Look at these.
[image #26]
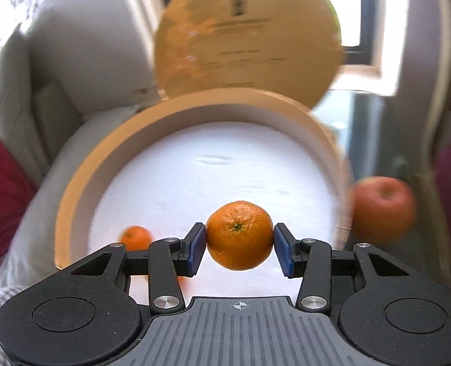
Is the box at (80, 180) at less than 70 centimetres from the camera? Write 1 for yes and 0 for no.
1
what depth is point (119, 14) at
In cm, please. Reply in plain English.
Point (119, 14) appears at a camera distance of 40.6 centimetres.
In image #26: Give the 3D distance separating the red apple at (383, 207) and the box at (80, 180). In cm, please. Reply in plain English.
A string stretched from the red apple at (383, 207) to the box at (80, 180) would measure 39.4 centimetres.
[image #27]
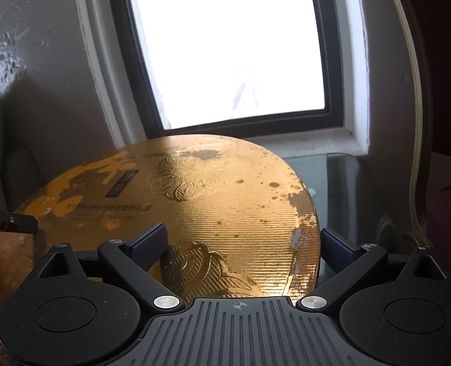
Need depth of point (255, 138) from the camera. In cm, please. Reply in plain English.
From the lens, point (255, 138) is about 56.2 centimetres away.
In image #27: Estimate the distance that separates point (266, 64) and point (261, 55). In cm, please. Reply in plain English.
Measured in 3D, the distance from point (266, 64) to point (261, 55) is 2.3 centimetres.
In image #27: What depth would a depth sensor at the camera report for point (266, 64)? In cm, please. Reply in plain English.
Point (266, 64) appears at a camera distance of 50.1 centimetres.
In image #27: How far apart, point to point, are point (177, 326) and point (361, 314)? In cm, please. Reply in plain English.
Point (177, 326) and point (361, 314) are 4.5 centimetres apart.
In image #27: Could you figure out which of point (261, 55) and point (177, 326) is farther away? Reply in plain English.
In terms of distance to the camera, between point (261, 55) and point (177, 326) the larger belongs to point (261, 55).
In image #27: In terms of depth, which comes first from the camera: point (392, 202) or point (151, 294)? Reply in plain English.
Looking at point (392, 202) and point (151, 294), the camera sits closer to point (151, 294).
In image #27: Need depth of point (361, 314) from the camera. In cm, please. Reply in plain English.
Point (361, 314) lies at roughly 4.9 centimetres from the camera.
